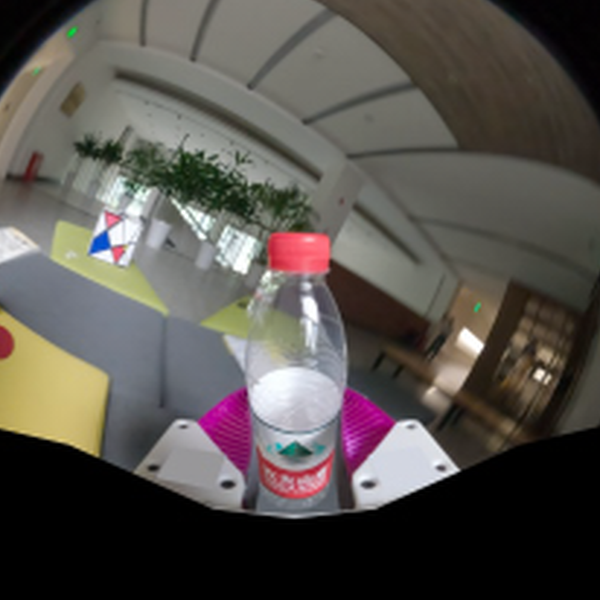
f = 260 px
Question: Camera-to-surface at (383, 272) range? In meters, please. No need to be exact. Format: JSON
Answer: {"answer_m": 8.8}

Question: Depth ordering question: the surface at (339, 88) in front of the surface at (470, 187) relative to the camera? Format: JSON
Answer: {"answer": true}

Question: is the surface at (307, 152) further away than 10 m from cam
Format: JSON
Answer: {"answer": false}

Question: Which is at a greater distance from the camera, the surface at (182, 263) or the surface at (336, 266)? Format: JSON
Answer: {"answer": "surface at (336, 266)"}

